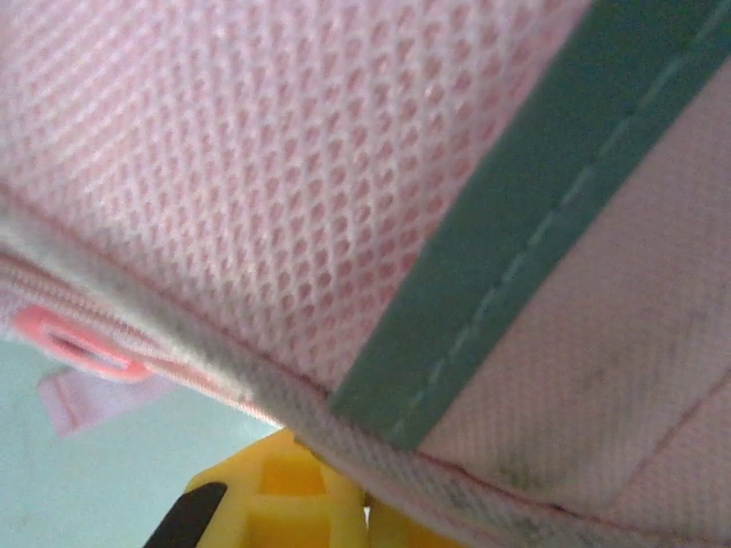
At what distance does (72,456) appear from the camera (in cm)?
19.3

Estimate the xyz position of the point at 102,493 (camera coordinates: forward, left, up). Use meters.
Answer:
(0.191, 0.113, -0.095)

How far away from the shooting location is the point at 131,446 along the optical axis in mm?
186

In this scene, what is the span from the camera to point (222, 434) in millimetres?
175

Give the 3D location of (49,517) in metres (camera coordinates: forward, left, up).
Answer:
(0.199, 0.141, -0.109)

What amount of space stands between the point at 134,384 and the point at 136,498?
0.050 m

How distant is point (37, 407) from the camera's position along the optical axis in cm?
19.5

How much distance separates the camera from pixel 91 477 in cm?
19.2

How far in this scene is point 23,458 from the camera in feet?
0.656

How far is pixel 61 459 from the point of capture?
19.5cm

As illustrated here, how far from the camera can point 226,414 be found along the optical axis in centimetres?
17.4

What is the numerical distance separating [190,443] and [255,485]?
0.133 m

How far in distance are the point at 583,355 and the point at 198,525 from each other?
52 mm

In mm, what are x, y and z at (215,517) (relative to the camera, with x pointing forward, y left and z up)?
(56, 19, -31)

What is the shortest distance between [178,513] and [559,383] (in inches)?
2.02

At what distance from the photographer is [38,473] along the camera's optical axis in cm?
19.9
